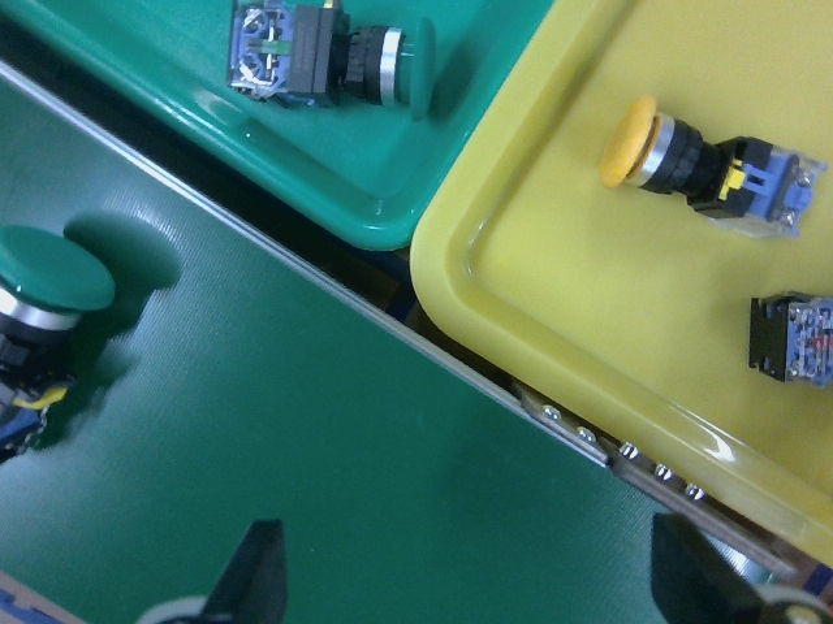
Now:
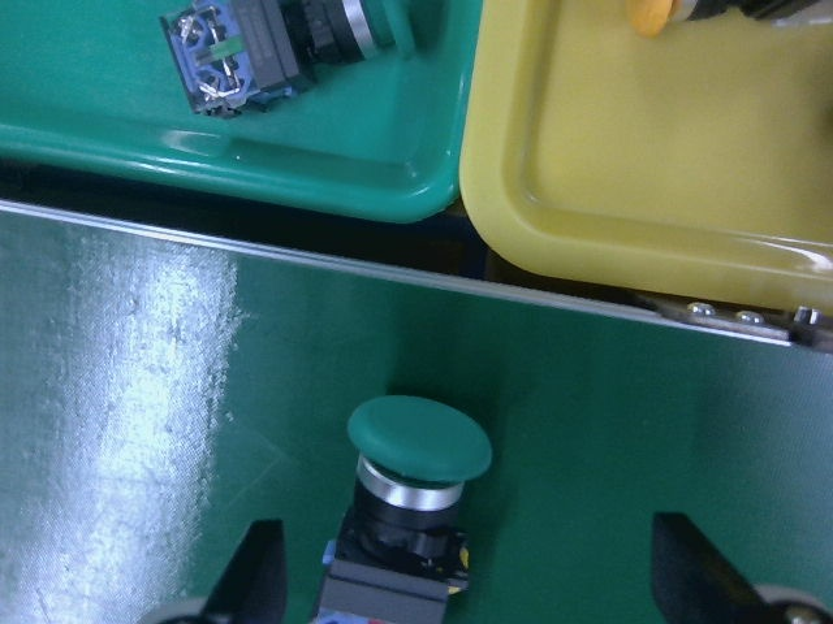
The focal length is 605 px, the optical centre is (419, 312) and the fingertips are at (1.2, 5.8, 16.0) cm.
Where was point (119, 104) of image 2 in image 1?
[170, 48]
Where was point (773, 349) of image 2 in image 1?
[590, 465]
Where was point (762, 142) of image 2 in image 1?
[664, 305]
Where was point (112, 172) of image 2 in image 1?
[137, 101]
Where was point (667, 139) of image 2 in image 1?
[592, 272]
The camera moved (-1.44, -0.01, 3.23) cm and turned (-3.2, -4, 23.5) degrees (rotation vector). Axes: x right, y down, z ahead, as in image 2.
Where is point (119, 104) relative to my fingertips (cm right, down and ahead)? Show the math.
Same point in image 1: (170, 48)
Lens distortion: small
Corrected for the turn = (170, 48) rotated by (3.2, 4, -23.5) degrees = (123, 130)
Disparity in y = 130 − 104 = 26 px
Pixels from centre = 130 − 312 = -182 px
Depth = (focal length × move down − pixels from centre × move ahead) ÷ disparity = (605 × (-0.01) − (-182) × 3.23) ÷ 26 = (-6.05 − (-587.86)) ÷ 26 = 581.81 ÷ 26 = 22.4 cm
Right of the camera = (x − centre x) × depth ÷ focal length = (119 − 419) × 22.4 ÷ 605 = -11.1 cm
Down from the camera = (y − centre y) × depth ÷ focal length = (104 − 312) × 22.4 ÷ 605 = -7.7 cm
Offset = (right, down, depth) − fingertips = (-11.1, -7.7, 22.4) − (1.2, 5.8, 16.0) = (-12.3, -13.5, 6.4) cm
If I closed now, would that point be between the fingertips? no
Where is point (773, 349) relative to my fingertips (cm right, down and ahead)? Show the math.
Same point in image 1: (590, 465)
Lens distortion: small
Corrected for the turn = (590, 465) rotated by (3.2, 4, -23.5) degrees = (675, 343)
Disparity in x = 675 − 773 = -98 px
Pixels from centre = 675 − 419 = 256 px
Depth = (focal length × move right − pixels from centre × move ahead) ÷ disparity = (605 × (-1.44) − 256 × 3.23) ÷ (-98) = (-871.2 − 826.88) ÷ (-98) = -1698.08 ÷ (-98) = 17.3 cm
Right of the camera = (x − centre x) × depth ÷ focal length = (773 − 419) × 17.3 ÷ 605 = 10.1 cm
Down from the camera = (y − centre y) × depth ÷ focal length = (349 − 312) × 17.3 ÷ 605 = 1.1 cm
Offset = (right, down, depth) − fingertips = (10.1, 1.1, 17.3) − (1.2, 5.8, 16.0) = (8.9, -4.7, 1.3) cm
If I closed now, would that point be between the fingertips? no
